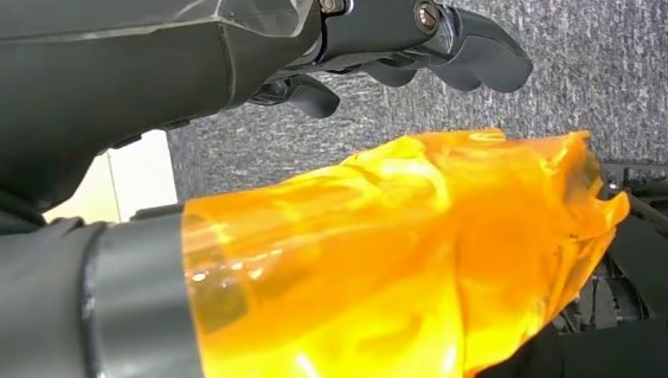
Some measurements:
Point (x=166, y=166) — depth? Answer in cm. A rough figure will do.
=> 98
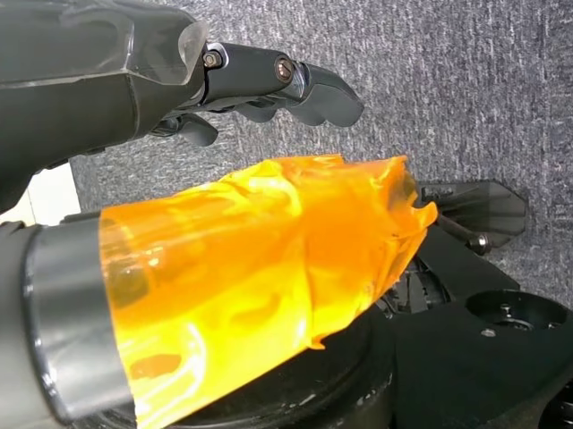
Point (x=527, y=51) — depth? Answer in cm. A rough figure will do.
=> 44
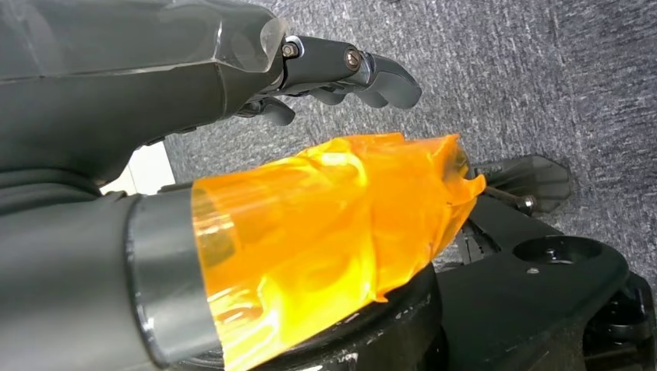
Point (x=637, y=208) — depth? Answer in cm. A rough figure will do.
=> 42
